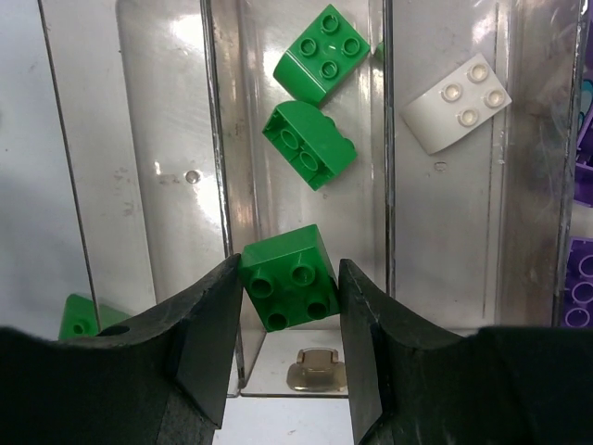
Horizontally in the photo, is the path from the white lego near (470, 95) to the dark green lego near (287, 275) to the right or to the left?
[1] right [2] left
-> [2] left
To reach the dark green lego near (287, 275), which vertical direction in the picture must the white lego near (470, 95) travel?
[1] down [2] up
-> [1] down
